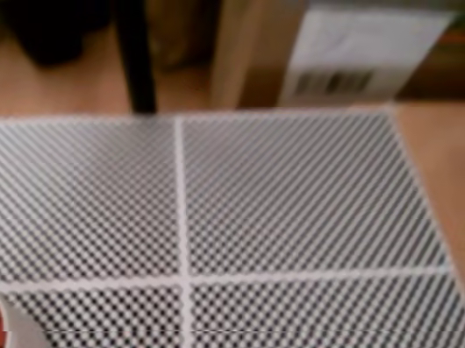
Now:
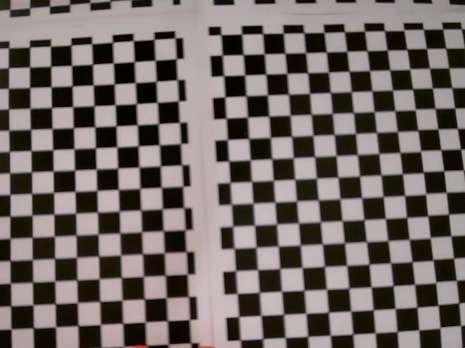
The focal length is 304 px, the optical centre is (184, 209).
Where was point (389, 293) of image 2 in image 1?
out of view
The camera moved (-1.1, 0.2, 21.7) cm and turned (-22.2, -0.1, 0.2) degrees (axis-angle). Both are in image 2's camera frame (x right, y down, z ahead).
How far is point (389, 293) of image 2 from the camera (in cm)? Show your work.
Same point in image 1: out of view, so can't triangulate
Estimated depth ≈ 10.2 cm
